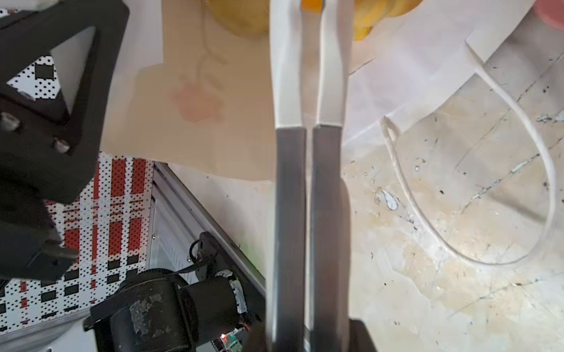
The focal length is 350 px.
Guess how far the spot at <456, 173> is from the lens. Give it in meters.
0.216m
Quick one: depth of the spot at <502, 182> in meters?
0.196m
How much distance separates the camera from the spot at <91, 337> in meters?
0.330m
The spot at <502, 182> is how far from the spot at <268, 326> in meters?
0.180m
